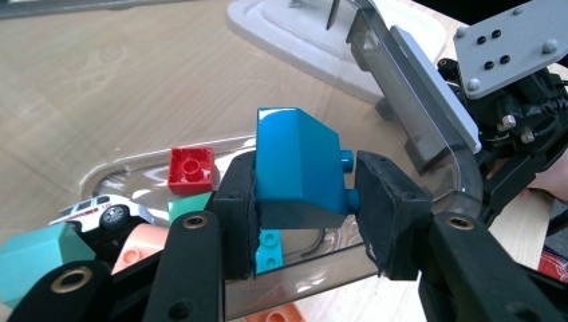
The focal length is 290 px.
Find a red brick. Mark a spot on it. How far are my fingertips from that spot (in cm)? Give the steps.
Where the fingertips would meet: pixel (308, 180), depth ≈ 11.4 cm
Red brick: pixel (190, 169), depth ≈ 22.4 cm
Ahead = object depth - fingertip depth = 22.4 - 11.4 = 11.0 cm
Right of the fingertips ≈ -8.1 cm
Down from the fingertips ≈ -0.1 cm
Straight-line distance = √(ahead² + right² + down²) = √(11.0² + (-8.1)² + (-0.1)²) = 13.7 cm
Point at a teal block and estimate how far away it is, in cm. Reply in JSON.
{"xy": [40, 258], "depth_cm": 15.1}
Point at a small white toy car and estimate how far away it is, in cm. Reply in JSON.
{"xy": [101, 208], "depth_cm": 18.6}
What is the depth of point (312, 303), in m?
0.205
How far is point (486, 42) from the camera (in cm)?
16.3
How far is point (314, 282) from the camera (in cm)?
9.2
